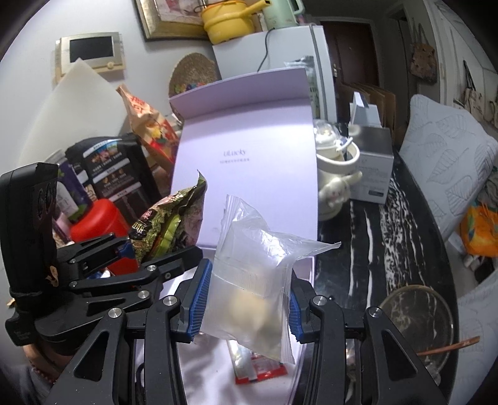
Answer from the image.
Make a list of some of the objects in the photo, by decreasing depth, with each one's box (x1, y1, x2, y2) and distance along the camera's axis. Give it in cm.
- orange snack bag: [117, 85, 179, 173]; 27.4 cm
- gray box: [349, 125, 393, 204]; 27.0 cm

